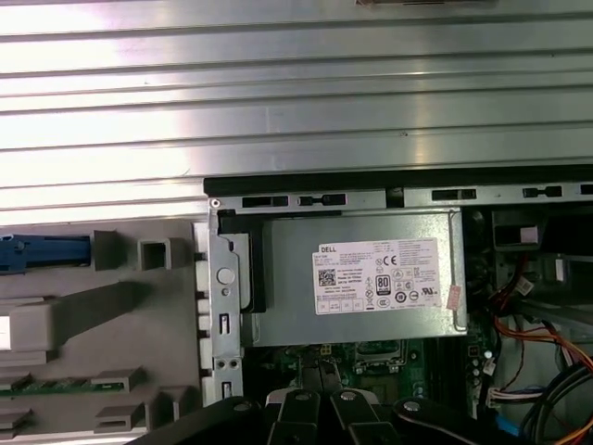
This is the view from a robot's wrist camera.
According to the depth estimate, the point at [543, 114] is 0.389 meters from the camera.
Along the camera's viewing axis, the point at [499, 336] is 0.351 meters out.
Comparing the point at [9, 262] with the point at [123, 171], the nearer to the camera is the point at [9, 262].
